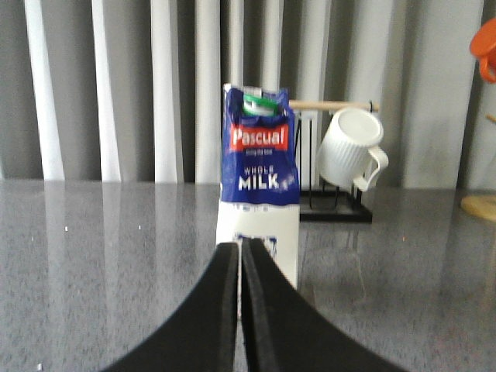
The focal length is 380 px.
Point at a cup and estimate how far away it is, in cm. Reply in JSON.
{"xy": [349, 151], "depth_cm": 54.3}
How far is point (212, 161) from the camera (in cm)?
76.1
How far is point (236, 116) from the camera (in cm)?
31.0
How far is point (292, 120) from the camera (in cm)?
31.3
